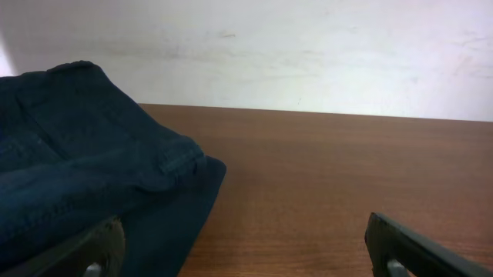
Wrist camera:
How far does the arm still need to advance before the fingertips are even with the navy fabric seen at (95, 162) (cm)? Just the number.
9.0
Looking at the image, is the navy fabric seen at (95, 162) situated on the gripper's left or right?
left
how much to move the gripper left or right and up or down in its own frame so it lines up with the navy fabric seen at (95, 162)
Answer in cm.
left: 11.5, down: 2.7
